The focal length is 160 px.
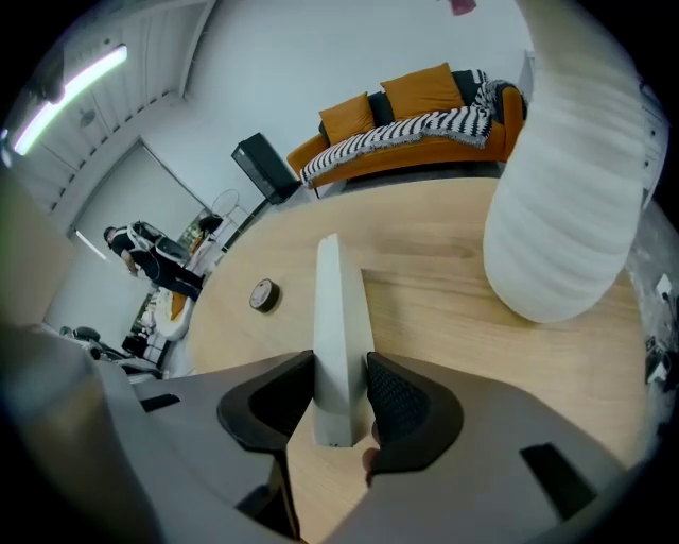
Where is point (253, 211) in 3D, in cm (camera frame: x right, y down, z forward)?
(-160.4, -114.9, 265.9)

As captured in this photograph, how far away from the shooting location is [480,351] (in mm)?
93

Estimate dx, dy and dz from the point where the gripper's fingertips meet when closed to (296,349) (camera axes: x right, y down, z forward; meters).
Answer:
(-0.044, 0.036, 0.069)

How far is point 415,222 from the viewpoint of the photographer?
0.194 meters

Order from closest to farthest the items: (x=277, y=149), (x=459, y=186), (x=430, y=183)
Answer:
1. (x=459, y=186)
2. (x=430, y=183)
3. (x=277, y=149)

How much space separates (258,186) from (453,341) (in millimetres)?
2913

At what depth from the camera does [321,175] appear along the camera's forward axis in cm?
124.6

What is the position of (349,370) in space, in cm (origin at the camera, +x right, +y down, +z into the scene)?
(0.6, 6.0, 9.0)

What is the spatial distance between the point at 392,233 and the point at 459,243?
85 millimetres

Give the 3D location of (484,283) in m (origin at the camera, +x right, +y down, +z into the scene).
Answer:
(0.131, 0.008, 0.116)

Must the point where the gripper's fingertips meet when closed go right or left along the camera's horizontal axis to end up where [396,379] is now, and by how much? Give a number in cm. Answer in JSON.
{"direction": "right", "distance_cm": 3.4}

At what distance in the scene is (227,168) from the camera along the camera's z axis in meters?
2.108

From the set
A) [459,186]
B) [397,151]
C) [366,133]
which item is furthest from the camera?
[366,133]

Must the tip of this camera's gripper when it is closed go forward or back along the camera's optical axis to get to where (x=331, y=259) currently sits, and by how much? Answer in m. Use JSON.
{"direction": "forward", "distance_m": 0.025}

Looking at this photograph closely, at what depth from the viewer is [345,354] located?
0.308ft

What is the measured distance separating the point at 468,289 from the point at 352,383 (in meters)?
0.125

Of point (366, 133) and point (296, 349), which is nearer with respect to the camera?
point (296, 349)

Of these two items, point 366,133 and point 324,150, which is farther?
point 324,150

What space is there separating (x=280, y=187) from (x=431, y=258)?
2.648 meters

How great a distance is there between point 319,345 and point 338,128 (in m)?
1.756

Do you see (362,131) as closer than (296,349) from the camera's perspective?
No

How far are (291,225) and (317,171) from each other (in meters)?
1.129

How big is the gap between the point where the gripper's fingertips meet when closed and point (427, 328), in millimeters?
84

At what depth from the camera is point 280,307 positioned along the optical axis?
23.0 cm

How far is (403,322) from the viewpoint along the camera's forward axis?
137 millimetres

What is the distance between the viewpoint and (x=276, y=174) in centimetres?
210.2

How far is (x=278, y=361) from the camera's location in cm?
8.2
